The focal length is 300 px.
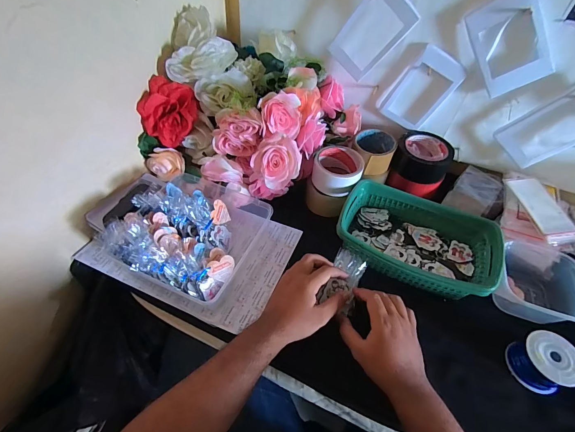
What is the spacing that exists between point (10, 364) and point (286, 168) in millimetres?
549

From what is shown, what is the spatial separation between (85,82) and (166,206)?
0.207 meters

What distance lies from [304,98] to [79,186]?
1.303 ft

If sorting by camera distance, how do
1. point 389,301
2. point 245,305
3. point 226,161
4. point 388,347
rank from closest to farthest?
point 388,347 < point 389,301 < point 245,305 < point 226,161

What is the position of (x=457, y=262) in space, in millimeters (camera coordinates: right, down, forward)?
(281, 78, 501)

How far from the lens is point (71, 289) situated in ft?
1.732

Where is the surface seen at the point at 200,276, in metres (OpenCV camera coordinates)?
(-0.128, 0.089, 0.443)

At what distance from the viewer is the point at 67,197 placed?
0.475 metres

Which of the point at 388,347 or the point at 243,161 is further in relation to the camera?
the point at 243,161

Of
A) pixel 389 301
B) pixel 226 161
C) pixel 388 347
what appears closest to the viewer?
pixel 388 347

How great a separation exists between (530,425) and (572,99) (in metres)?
0.487

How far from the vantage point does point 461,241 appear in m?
0.529

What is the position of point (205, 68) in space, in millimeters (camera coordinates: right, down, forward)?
(-137, -245, 505)

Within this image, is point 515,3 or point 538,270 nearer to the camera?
point 515,3

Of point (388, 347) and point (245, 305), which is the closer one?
point (388, 347)

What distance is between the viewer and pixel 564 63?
0.475 meters

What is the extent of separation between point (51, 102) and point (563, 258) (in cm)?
80.5

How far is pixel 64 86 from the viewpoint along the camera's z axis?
41.5 centimetres

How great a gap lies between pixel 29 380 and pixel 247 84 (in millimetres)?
637

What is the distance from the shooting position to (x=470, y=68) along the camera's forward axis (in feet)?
1.720

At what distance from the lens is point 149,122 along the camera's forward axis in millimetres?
533

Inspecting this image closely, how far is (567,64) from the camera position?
0.474 m

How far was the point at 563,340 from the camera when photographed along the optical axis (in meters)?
0.408
